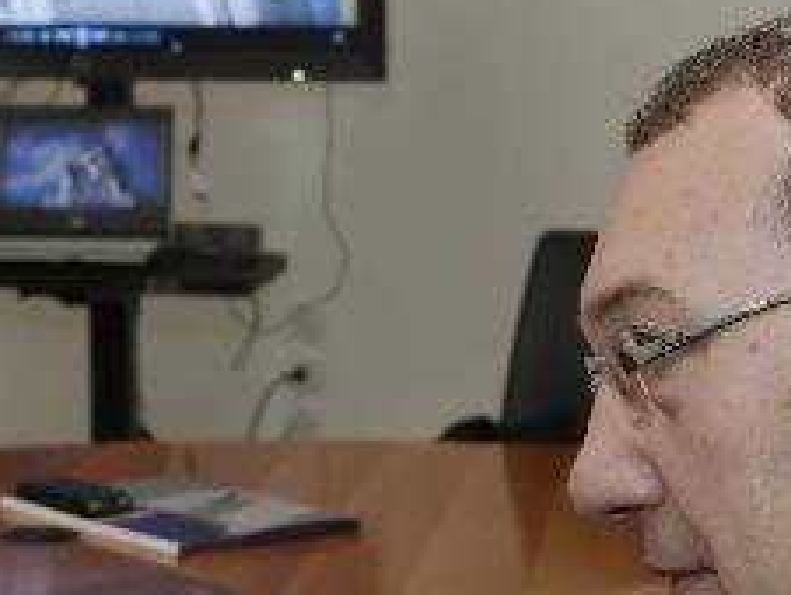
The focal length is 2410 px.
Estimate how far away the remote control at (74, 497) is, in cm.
254.7
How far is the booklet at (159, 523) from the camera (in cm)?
248.6
